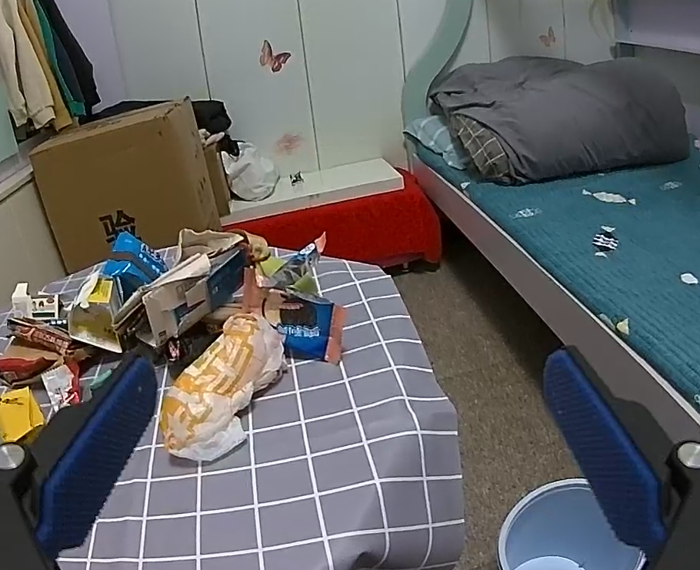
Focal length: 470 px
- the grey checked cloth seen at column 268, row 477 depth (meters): 0.295
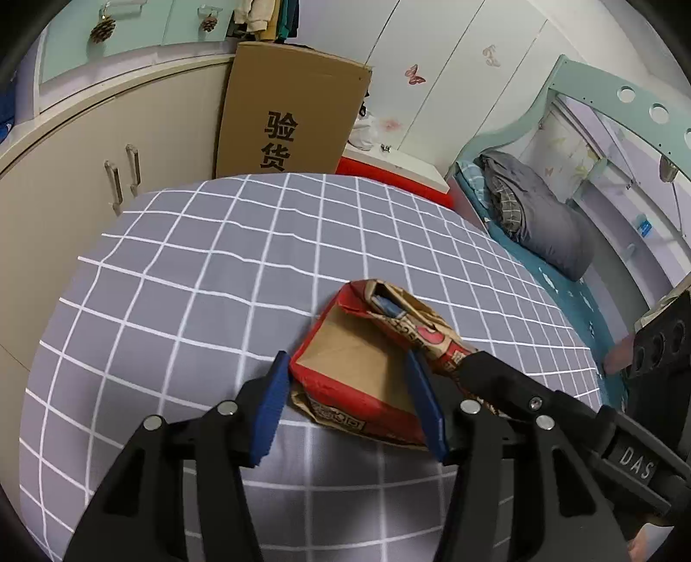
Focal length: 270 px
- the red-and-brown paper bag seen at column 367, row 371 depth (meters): 0.114
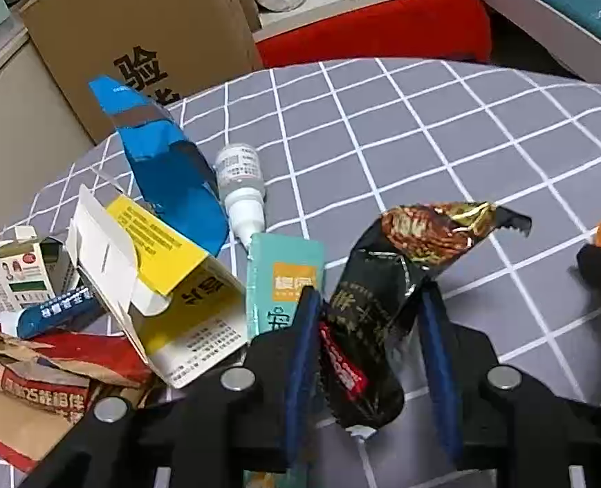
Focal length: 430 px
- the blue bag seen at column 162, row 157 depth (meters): 0.184
